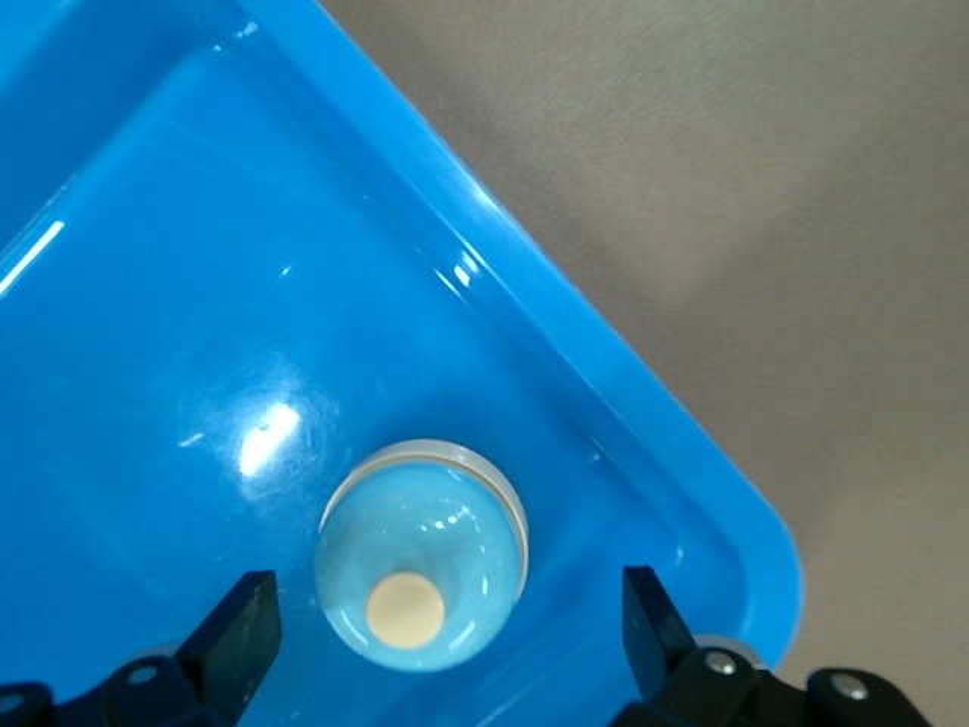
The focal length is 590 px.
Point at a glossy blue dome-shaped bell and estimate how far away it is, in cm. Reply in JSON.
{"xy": [421, 556], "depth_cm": 15.3}
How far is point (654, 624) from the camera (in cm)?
11.8
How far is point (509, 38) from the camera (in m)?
0.173
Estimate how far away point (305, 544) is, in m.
0.193
